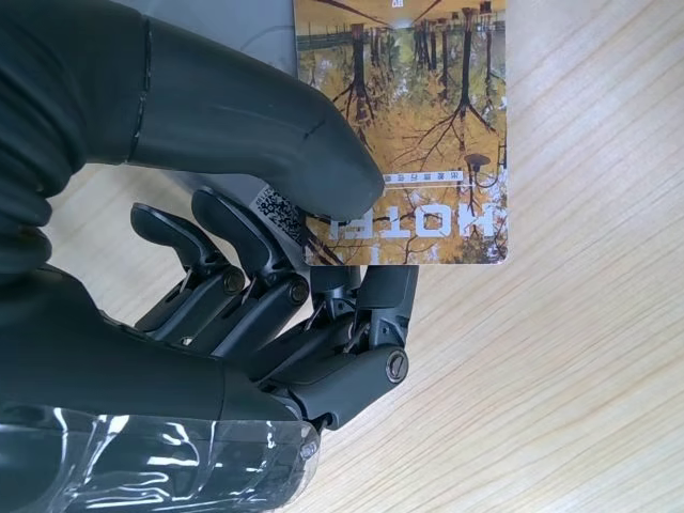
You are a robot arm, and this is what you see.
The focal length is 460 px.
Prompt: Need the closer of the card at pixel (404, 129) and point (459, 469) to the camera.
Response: card at pixel (404, 129)

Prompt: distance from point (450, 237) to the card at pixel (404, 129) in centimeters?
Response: 3.5

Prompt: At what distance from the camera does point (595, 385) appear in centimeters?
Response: 19.9

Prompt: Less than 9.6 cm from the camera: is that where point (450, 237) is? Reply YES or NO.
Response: NO

